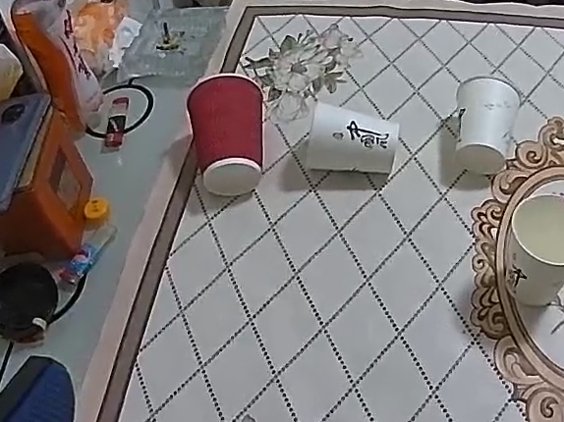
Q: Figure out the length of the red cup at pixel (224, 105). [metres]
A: It's about 0.129 m long.
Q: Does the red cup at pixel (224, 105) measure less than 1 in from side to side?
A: No
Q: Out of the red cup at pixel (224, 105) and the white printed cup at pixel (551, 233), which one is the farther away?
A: That's the red cup.
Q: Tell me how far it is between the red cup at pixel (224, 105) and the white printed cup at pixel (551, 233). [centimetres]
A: They're about 34.3 cm apart.
